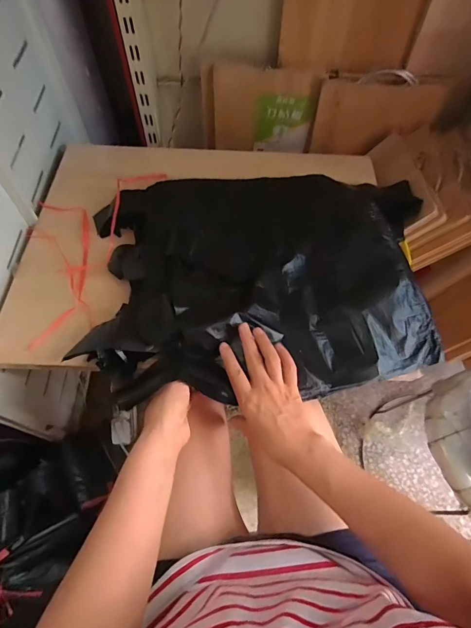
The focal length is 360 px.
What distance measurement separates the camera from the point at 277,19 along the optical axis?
730 millimetres

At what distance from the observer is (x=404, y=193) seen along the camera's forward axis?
0.724 metres

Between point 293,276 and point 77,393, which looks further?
point 77,393

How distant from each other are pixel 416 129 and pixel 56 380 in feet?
3.189

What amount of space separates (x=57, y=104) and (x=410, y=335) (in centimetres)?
84.9

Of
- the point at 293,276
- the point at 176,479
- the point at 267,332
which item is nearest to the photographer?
the point at 176,479

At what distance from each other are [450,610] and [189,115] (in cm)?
97.6

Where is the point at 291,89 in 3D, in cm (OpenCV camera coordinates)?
(12.4, -49.7, 79.1)

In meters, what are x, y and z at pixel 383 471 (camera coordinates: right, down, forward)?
(0.367, 0.390, 0.884)

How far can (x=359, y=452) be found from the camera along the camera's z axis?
35.89 inches

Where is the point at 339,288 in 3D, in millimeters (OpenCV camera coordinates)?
(166, -41, 567)

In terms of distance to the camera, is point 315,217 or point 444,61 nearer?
point 315,217

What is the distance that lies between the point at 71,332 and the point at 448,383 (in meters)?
0.677

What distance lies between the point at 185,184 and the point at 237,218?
0.443ft

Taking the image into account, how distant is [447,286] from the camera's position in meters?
0.880

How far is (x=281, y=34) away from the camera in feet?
2.458

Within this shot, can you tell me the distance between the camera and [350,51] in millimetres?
758

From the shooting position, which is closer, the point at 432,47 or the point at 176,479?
the point at 176,479

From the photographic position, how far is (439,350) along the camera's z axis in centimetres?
53.6

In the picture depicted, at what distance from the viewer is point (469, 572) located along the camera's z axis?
0.301 m

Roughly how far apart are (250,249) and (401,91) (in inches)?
20.00

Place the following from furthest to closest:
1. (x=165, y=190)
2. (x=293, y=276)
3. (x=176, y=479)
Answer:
(x=165, y=190), (x=293, y=276), (x=176, y=479)

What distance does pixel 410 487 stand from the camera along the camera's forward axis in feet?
2.846
